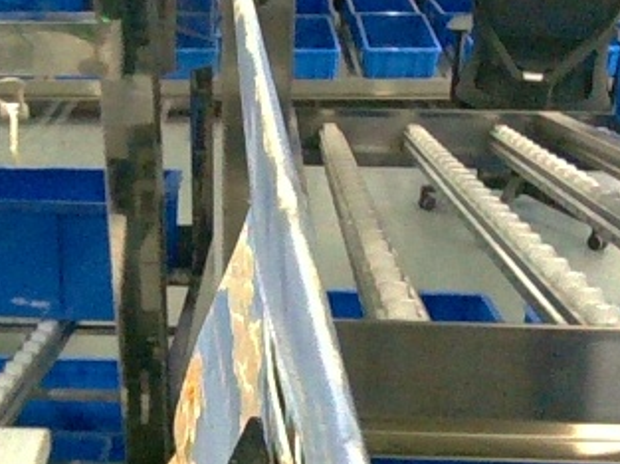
[INFO] distance from camera to pixel (561, 153) (cm): 126
[INFO] pixel (514, 121) depth beyond pixel (452, 189) (cm): 35
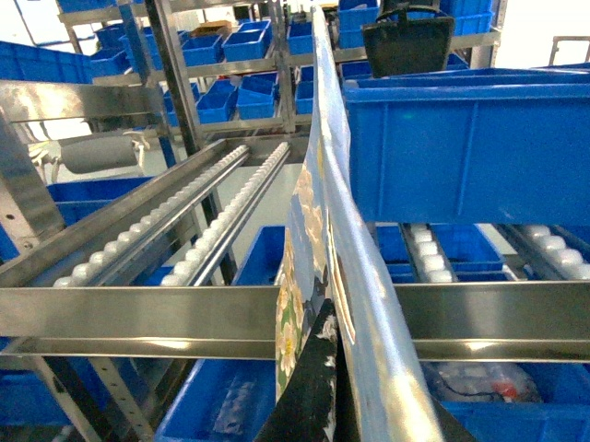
[INFO] distance from camera to pixel (20, 75) (cm): 87
